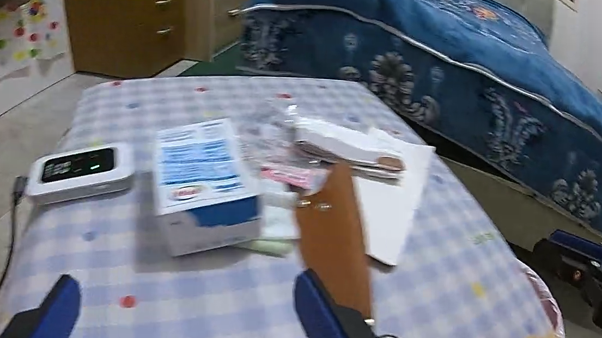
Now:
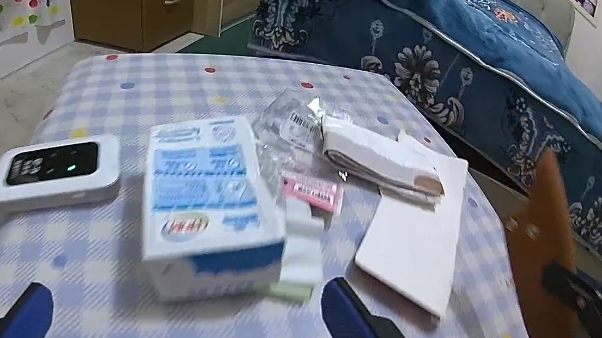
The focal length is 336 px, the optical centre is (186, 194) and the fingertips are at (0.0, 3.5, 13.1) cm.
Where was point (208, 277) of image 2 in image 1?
[207, 229]
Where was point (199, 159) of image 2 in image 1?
[194, 151]
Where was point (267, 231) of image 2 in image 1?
[248, 191]
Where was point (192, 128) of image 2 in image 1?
[188, 131]
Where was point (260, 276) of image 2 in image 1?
[247, 229]
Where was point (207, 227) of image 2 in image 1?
[203, 192]
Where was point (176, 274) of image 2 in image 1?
[182, 227]
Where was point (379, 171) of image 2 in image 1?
[346, 156]
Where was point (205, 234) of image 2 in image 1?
[201, 196]
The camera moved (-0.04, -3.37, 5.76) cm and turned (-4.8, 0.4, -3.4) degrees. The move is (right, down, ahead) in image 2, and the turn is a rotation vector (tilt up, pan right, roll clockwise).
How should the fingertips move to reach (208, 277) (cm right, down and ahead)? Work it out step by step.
In image 1: (207, 229)
Lens distortion: small
Without the rotation = (207, 229) rotated by (4.8, -0.4, 3.4) degrees = (203, 202)
Parallax in y = 202 - 277 = -75 px
Pixels from centre = 202 - 194 = 8 px
Depth = (focal length × move down - pixels from centre × move ahead) / parallax = (336 × (-3.37) - 8 × 5.76) / (-75) = (-1132.32 - 46.08) / (-75) = -1178.4 / (-75) = 15.7 cm
Right of the camera = (x - centre x) × depth / focal length = (208 - 186) × 15.7 / 336 = 1.0 cm
Down from the camera = (y - centre y) × depth / focal length = (277 - 194) × 15.7 / 336 = 3.9 cm
From the fingertips = (right, down, depth) - fingertips = (1.0, 3.9, 15.7) - (0.0, 3.5, 13.1) = (1.0, 0.4, 2.6) cm
Between the fingers? no
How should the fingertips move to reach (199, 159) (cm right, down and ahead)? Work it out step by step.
In image 1: (194, 151)
Lens distortion: small
Without the rotation = (194, 151) rotated by (4.8, -0.4, 3.4) degrees = (195, 123)
Parallax in y = 123 - 159 = -36 px
Pixels from centre = 123 - 194 = -71 px
Depth = (focal length × move down - pixels from centre × move ahead) / parallax = (336 × (-3.37) - (-71) × 5.76) / (-36) = (-1132.32 - (-408.96)) / (-36) = -723.36 / (-36) = 20.1 cm
Right of the camera = (x - centre x) × depth / focal length = (199 - 186) × 20.1 / 336 = 0.8 cm
Down from the camera = (y - centre y) × depth / focal length = (159 - 194) × 20.1 / 336 = -2.1 cm
From the fingertips = (right, down, depth) - fingertips = (0.8, -2.1, 20.1) - (0.0, 3.5, 13.1) = (0.8, -5.6, 7.0) cm
Between the fingers? no
